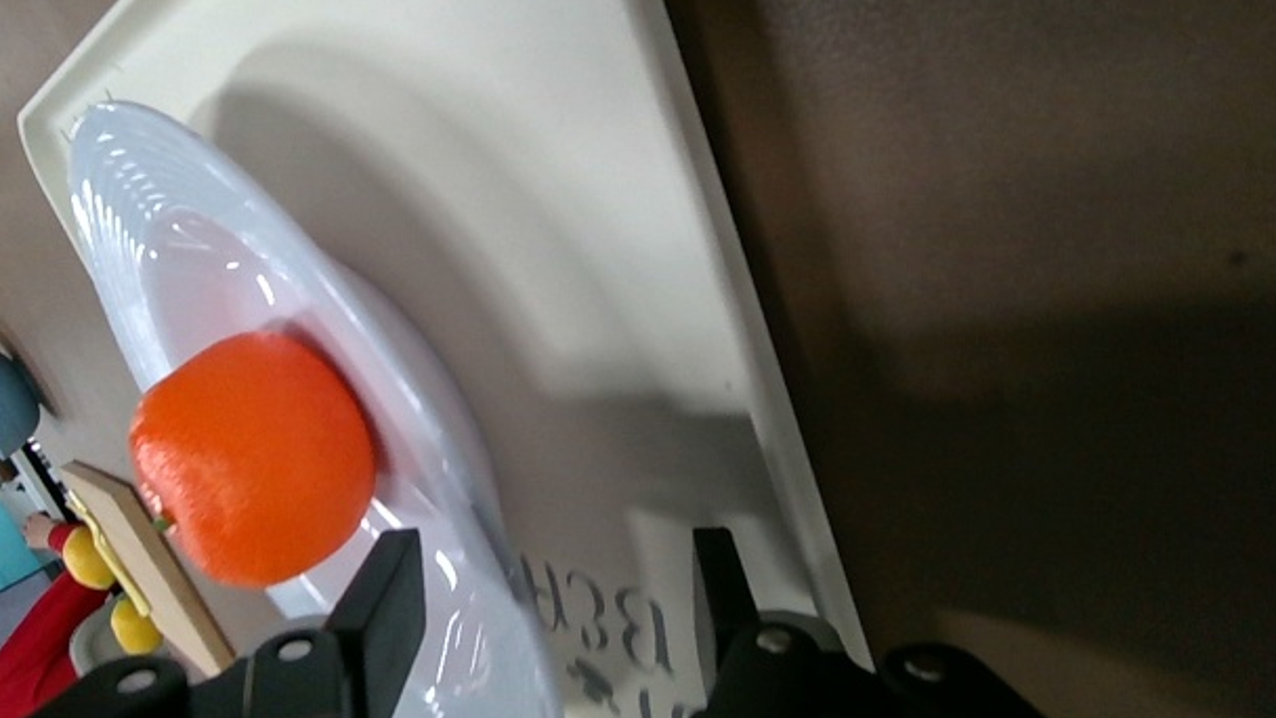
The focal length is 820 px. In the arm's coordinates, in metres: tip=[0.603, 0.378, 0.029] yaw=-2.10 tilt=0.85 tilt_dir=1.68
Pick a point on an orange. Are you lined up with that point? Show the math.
Orange: at (252, 448)
Going straight down, the gripper lands at: (636, 491)
Gap right in the picture ~ -0.097 m
Gap up in the picture ~ -0.018 m (measured parallel to the ground, though from here the point appears above the landing spot)
Picture right, in the arm's axes = (cos(yaw), sin(yaw)) = (cos(-2.10), sin(-2.10)) = (-0.505, -0.863)
Picture up, in the arm's axes = (-sin(yaw), cos(yaw)) = (0.863, -0.505)
Move = gap right * picture right + gap up * picture up = -0.097 * (-0.505, -0.863) + (-0.018) * (0.863, -0.505) = (0.033, 0.093) m
Target = tip + move = (0.603, 0.378) + (0.033, 0.093) = (0.636, 0.471) m
Distance to move = sqrt(0.033**2 + 0.093**2) = 0.099 m
Lined up (within 0.02 m)? 0.099 >= 0.02, so no
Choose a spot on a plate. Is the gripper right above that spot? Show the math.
Plate: at (196, 259)
Going straight down, the gripper lands at: (636, 491)
Gap right in the picture ~ -0.146 m
Gap up in the picture ~ 0.013 m
Picture right, in the arm's axes = (cos(yaw), sin(yaw)) = (cos(-2.10), sin(-2.10)) = (-0.505, -0.863)
Picture up, in the arm's axes = (-sin(yaw), cos(yaw)) = (0.863, -0.505)
Move = gap right * picture right + gap up * picture up = -0.146 * (-0.505, -0.863) + 0.013 * (0.863, -0.505) = (0.085, 0.119) m
Target = tip + move = (0.603, 0.378) + (0.085, 0.119) = (0.688, 0.497) m
Distance to move = sqrt(0.085**2 + 0.119**2) = 0.146 m
Lined up (within 0.02 m)? 0.146 >= 0.02, so no
